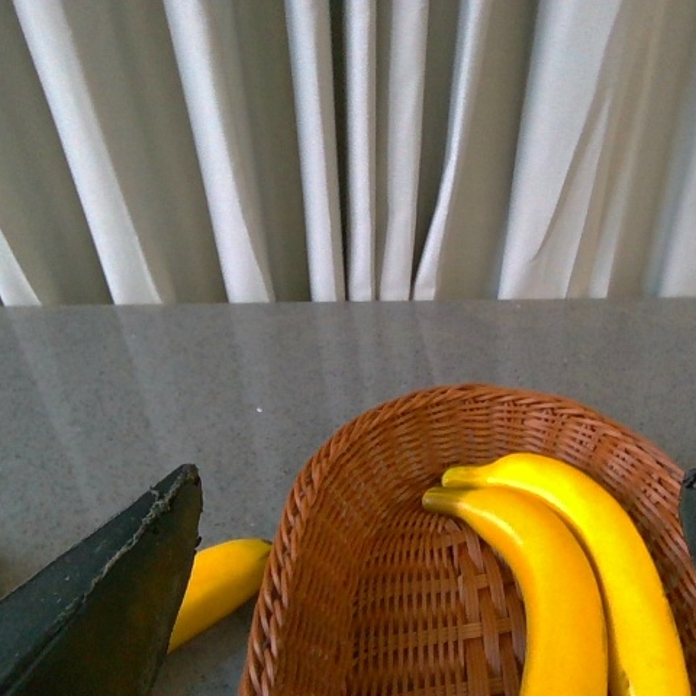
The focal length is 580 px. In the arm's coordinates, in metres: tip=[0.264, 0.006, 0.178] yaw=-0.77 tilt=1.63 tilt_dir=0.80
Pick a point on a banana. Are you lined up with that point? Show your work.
Banana: at (564, 630)
Where the gripper would land, going straight down: below the picture
Error right in the picture ≈ 0.067 m
Error up in the picture ≈ 0.104 m
Picture right, in the arm's axes = (cos(yaw), sin(yaw)) = (cos(-0.77), sin(-0.77)) = (0.718, -0.696)
Picture up, in the arm's axes = (-sin(yaw), cos(yaw)) = (0.696, 0.718)
Move = error right × picture right + error up × picture up = 0.067 × (0.718, -0.696) + 0.104 × (0.696, 0.718) = (0.120, 0.028) m
Goal = tip + move = (0.264, 0.006) + (0.120, 0.028) = (0.384, 0.034) m
Length of the move = √(0.120² + 0.028²) = 0.123 m
Lined up (within 0.02 m)? 0.123 ≥ 0.02, so no
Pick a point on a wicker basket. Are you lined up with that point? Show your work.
Wicker basket: at (384, 598)
Where the gripper would land, going straight down: below the picture
Error right in the picture ≈ -0.019 m
Error up in the picture ≈ 0.158 m
Picture right, in the arm's axes = (cos(yaw), sin(yaw)) = (cos(-0.77), sin(-0.77)) = (0.718, -0.696)
Picture up, in the arm's axes = (-sin(yaw), cos(yaw)) = (0.696, 0.718)
Move = error right × picture right + error up × picture up = -0.019 × (0.718, -0.696) + 0.158 × (0.696, 0.718) = (0.096, 0.127) m
Goal = tip + move = (0.264, 0.006) + (0.096, 0.127) = (0.360, 0.133) m
Length of the move = √(0.096² + 0.127²) = 0.159 m
Lined up (within 0.02 m)? 0.159 ≥ 0.02, so no
